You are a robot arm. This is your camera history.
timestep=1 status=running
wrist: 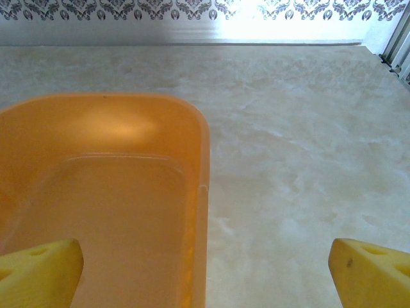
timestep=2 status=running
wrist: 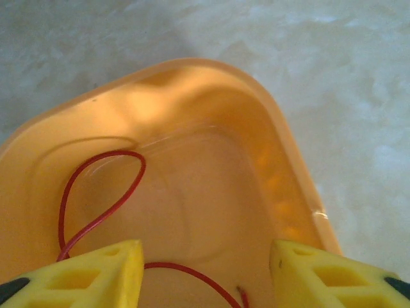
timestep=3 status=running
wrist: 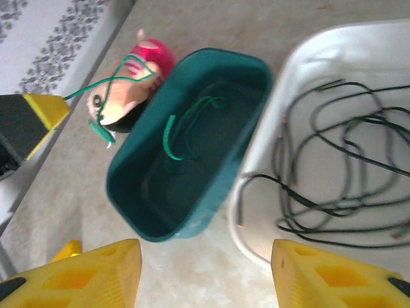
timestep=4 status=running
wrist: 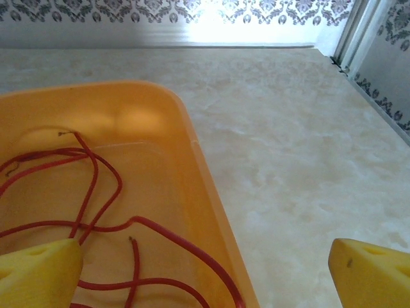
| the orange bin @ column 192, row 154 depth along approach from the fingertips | 78 mm. |
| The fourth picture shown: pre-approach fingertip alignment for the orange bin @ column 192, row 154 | 8 mm left, then 3 mm up. |
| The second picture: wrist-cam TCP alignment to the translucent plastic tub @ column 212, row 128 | 4 mm right, then 14 mm up. |
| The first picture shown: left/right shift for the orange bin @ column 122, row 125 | 71 mm left. |
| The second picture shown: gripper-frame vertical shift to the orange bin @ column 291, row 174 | 20 mm up. |
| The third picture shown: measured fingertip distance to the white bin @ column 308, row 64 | 255 mm. |
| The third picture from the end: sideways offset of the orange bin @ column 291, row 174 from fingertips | 35 mm right. |
